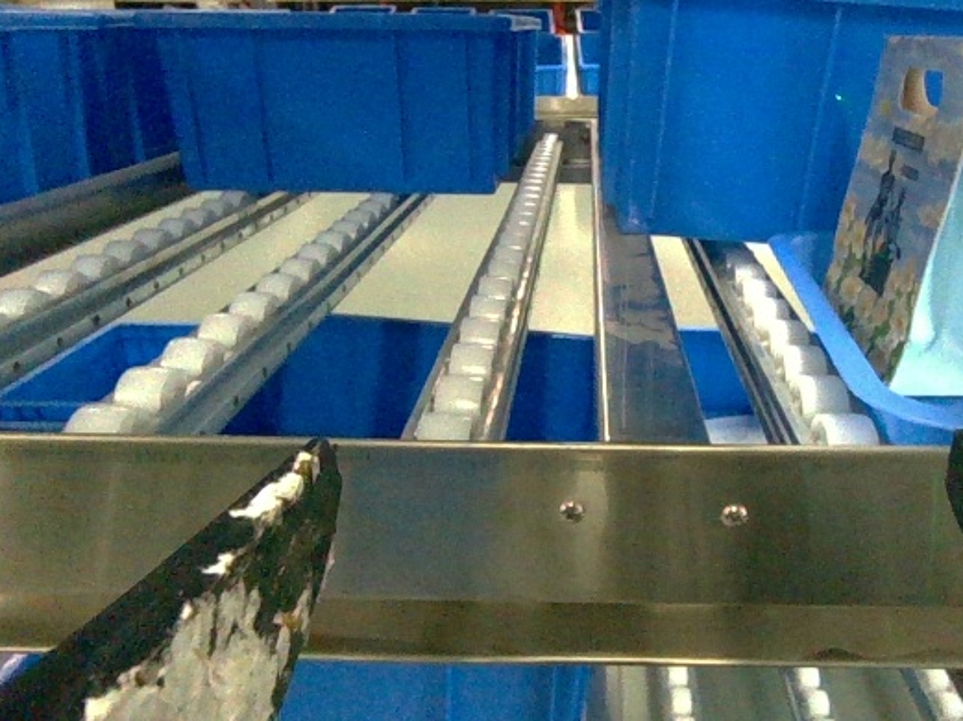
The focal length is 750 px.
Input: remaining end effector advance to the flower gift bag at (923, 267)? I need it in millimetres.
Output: ~195 millimetres
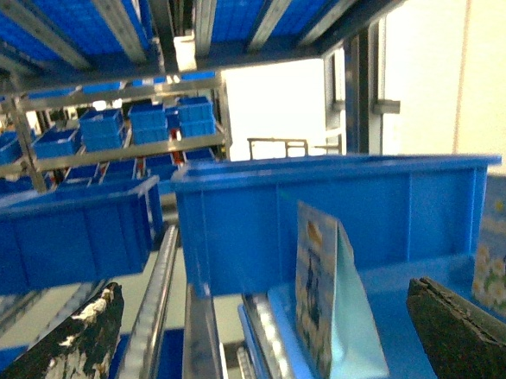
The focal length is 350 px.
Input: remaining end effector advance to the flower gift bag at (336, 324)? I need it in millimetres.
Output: ~130 millimetres
